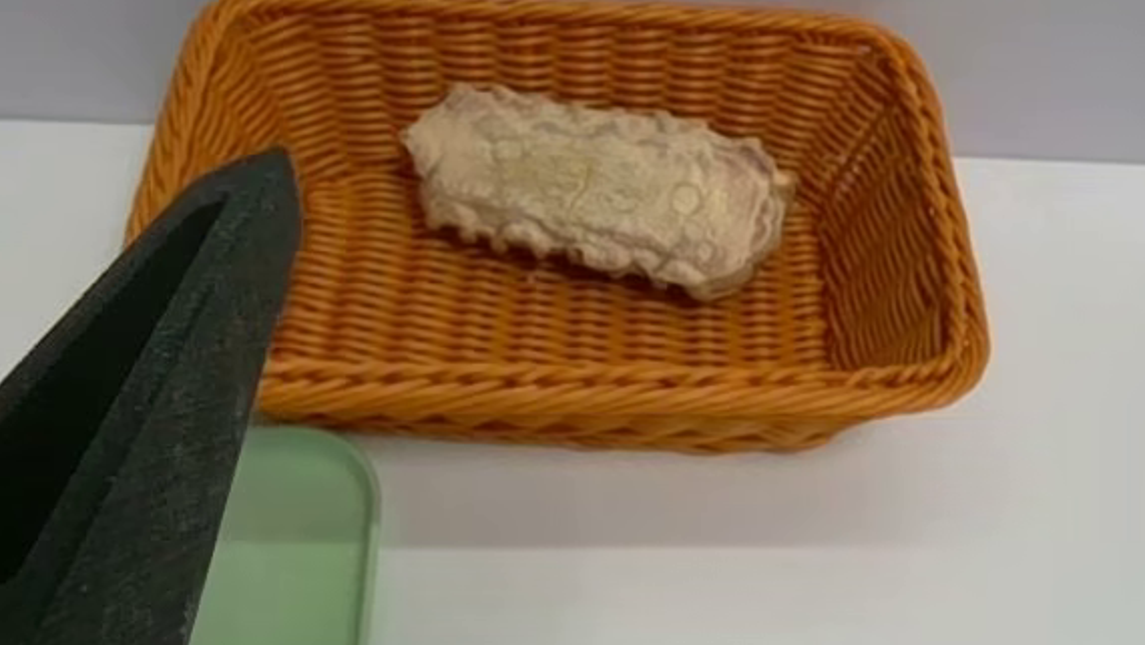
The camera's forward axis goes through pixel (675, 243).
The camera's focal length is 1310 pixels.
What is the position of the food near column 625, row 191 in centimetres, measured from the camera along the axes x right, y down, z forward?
(-1.9, -2.1, 51.7)
